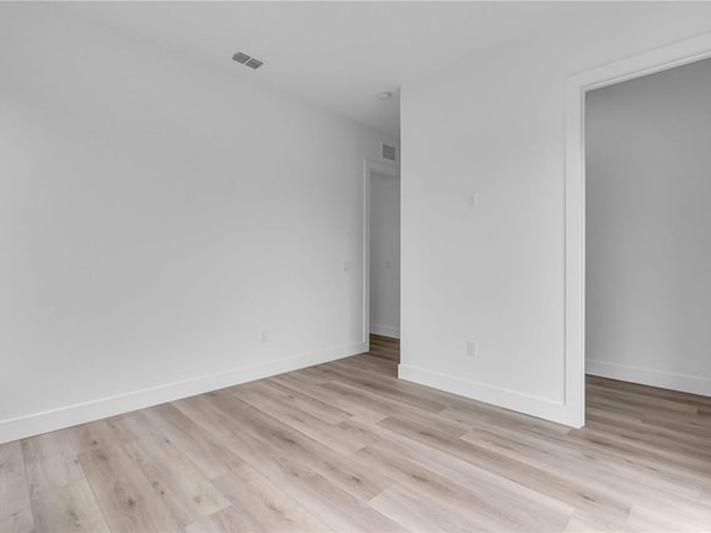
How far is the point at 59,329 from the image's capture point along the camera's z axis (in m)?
2.64

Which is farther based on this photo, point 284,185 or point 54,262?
point 284,185

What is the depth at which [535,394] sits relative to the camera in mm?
2834

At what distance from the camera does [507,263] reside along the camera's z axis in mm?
2986

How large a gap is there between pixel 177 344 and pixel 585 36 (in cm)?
380

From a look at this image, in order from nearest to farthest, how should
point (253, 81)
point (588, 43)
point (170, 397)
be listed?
point (588, 43)
point (170, 397)
point (253, 81)

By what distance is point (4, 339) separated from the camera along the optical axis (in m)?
2.44

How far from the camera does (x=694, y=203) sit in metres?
3.22

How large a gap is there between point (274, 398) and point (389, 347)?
217 centimetres

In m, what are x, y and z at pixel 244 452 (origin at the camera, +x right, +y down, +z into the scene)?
(-0.66, 1.10, 2.30)

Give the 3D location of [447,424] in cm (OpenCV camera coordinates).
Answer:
(64, 110, 267)

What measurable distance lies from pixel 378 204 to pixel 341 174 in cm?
150

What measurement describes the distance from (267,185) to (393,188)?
2400 mm

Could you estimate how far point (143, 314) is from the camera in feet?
9.94

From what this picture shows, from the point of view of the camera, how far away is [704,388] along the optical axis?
10.3 ft

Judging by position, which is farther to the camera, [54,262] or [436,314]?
[436,314]

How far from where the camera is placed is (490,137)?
10.2 feet

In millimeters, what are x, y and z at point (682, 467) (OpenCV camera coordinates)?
(1779, 1091, 2076)

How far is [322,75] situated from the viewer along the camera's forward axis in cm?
358

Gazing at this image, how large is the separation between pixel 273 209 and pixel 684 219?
369 cm

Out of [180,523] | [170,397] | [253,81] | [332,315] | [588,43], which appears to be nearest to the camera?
[180,523]

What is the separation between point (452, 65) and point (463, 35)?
43 cm

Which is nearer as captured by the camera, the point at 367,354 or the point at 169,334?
the point at 169,334
